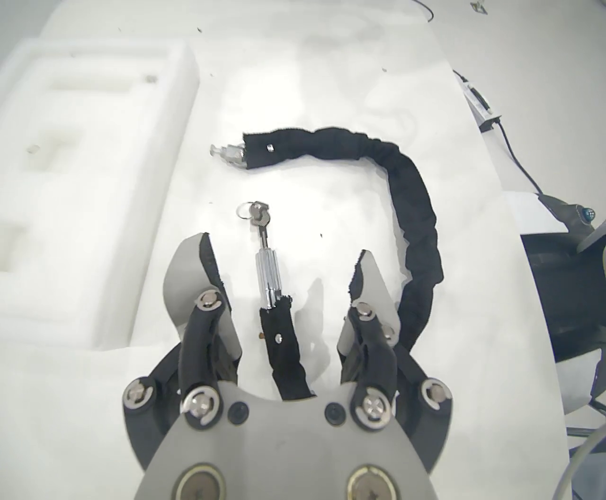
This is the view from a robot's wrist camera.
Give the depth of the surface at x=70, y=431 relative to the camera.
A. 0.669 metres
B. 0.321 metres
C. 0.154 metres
C. 0.154 metres

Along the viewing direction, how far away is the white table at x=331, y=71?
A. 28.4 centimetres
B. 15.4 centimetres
A. 28.4 centimetres

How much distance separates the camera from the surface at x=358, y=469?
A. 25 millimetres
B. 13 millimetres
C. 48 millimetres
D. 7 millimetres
C. 48 millimetres

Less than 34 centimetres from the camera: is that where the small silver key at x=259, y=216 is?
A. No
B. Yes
B. Yes

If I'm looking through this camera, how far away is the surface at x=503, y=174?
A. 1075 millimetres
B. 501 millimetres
A. 1075 millimetres

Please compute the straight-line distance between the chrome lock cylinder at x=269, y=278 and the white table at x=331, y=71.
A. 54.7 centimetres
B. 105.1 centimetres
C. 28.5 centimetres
C. 28.5 centimetres

